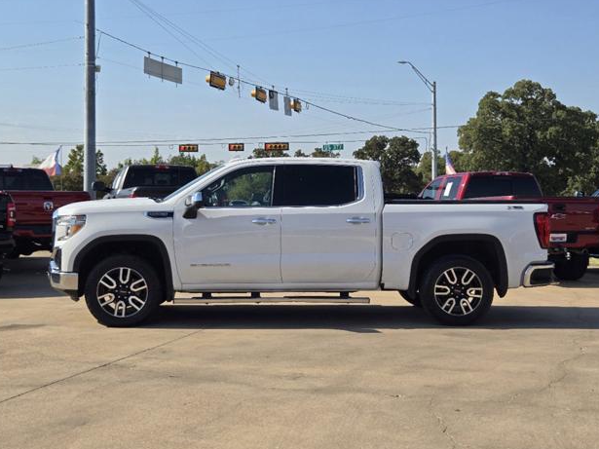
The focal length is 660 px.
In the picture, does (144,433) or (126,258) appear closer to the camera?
(144,433)

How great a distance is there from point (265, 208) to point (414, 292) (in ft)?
6.95

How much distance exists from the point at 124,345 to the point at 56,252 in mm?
1726

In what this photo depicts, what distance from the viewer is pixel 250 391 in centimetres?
541

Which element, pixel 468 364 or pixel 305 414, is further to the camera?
pixel 468 364

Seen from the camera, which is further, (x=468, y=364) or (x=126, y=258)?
(x=126, y=258)

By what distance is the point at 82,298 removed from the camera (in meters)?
10.7

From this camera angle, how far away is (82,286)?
8.02 metres

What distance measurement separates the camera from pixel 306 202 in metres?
8.05

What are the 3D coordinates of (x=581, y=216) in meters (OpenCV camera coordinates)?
(5.13, -0.14, 12.05)

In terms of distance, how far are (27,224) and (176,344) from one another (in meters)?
7.85

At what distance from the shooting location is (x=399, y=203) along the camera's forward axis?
8.13 m

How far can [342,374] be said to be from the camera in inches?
233

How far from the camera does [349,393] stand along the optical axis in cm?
533

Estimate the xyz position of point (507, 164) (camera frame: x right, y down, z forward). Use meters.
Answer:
(15.41, -4.46, 49.03)

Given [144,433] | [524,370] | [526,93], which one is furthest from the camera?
[526,93]

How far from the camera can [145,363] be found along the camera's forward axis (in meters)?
6.26

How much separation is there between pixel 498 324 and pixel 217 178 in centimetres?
395

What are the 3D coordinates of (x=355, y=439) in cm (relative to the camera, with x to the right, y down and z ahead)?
(37, 141, 436)

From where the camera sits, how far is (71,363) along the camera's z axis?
20.6 feet

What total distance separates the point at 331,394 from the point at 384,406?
0.48m

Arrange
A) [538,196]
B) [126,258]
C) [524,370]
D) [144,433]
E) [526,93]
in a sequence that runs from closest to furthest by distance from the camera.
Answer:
[144,433] < [524,370] < [126,258] < [538,196] < [526,93]

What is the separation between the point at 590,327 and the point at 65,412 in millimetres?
6316
